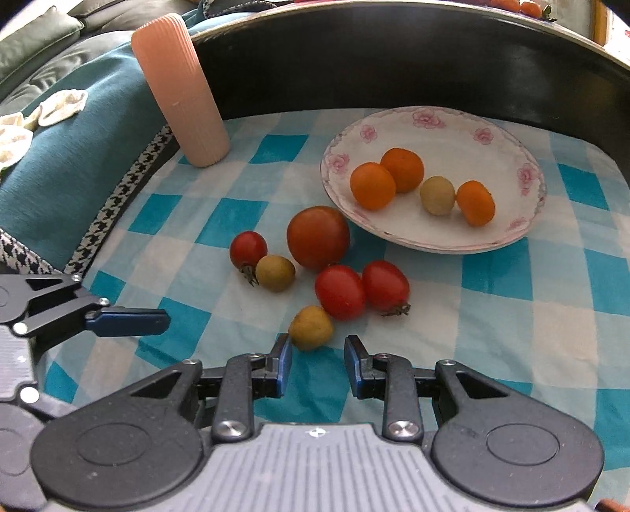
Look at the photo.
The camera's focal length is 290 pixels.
The physical width of the tomato at 340,292 comes out to three centimetres.
Seen from the camera, of the tomato at 340,292 and the flowered plate the further one is the flowered plate.
Looking through the camera, the pink ribbed cup is about nineteen centimetres away.
